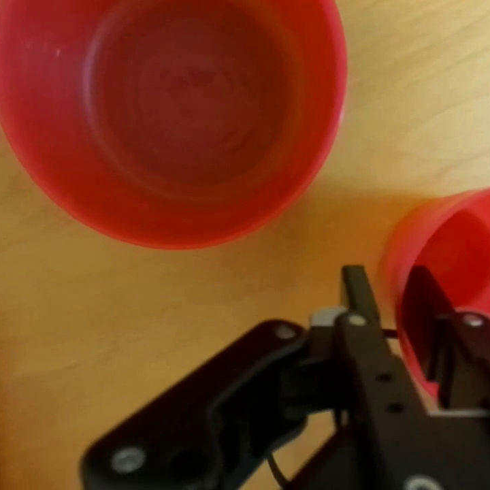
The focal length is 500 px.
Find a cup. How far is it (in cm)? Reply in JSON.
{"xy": [171, 97], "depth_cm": 21.2}
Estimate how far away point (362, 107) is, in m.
0.22
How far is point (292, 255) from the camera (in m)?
0.23
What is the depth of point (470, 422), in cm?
9.3
